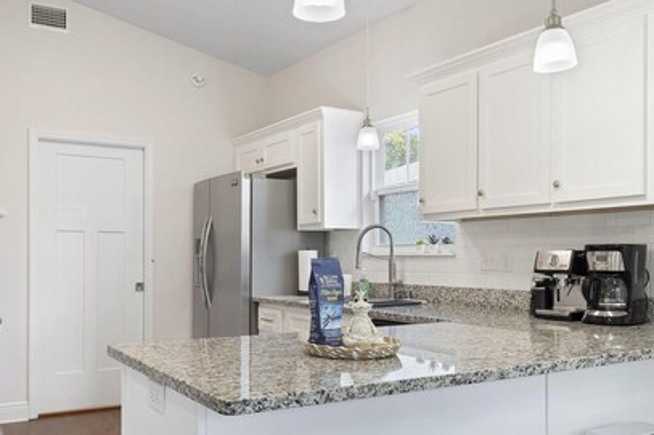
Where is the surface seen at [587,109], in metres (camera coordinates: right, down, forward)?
(1.04, -0.43, 2.68)

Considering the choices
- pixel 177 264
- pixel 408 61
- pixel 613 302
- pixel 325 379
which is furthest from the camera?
pixel 177 264

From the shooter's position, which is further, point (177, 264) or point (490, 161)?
point (177, 264)

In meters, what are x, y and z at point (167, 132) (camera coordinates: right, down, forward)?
(-1.25, -0.66, 5.08)

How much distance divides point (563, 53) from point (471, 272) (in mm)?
1590

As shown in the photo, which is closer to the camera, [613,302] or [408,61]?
[613,302]

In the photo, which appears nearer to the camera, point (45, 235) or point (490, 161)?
point (490, 161)

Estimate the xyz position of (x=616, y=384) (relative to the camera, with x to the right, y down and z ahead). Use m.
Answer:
(0.93, 0.54, 2.12)

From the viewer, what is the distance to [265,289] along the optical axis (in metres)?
4.48

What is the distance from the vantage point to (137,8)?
4689mm

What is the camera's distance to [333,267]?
5.55 ft

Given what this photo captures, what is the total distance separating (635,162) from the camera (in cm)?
249

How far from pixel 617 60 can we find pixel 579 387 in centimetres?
130

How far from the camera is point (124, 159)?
4921mm

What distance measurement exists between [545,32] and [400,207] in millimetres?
2064

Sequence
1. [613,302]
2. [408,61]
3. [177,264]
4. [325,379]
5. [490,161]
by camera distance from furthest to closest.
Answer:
1. [177,264]
2. [408,61]
3. [490,161]
4. [613,302]
5. [325,379]

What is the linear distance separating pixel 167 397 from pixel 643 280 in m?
2.00

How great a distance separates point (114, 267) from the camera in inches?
190

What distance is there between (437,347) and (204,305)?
3.20 meters

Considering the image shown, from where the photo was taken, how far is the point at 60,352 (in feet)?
15.0

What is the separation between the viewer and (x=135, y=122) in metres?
4.94

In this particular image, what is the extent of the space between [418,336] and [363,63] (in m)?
2.70

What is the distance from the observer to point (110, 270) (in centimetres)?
481
